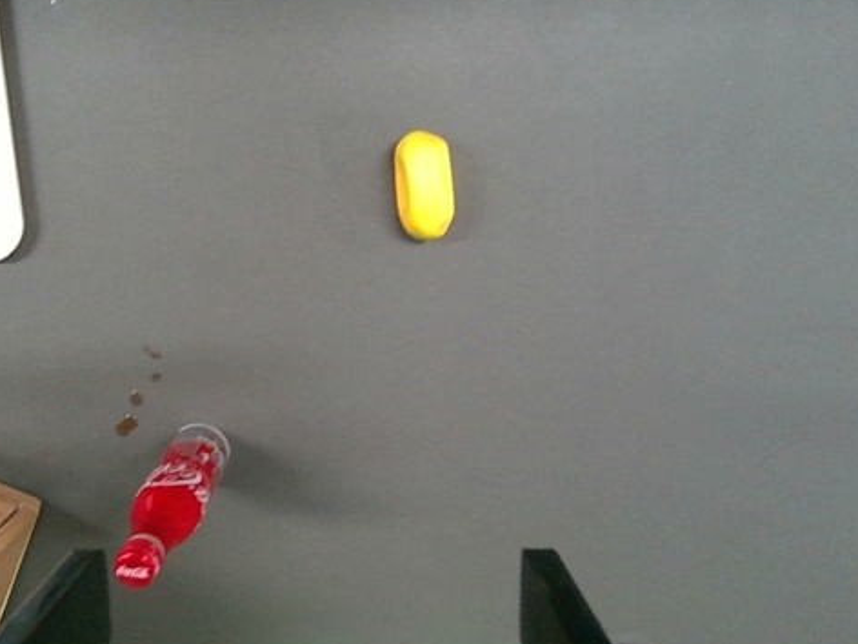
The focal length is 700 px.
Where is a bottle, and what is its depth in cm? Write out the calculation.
Pixel: (173, 495)
Endpoints: (141, 487), (199, 524)
Apparent span = sqrt((199 - 141)**2 + (524 - 487)**2) = 69 px
Real span ~ 5.1 cm
Distance = focal length * real span / apparent span = 700 * 5.1 / 69 = 51.7 cm
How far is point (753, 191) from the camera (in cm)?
57.2
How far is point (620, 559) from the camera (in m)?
0.657
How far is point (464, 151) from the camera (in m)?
0.565
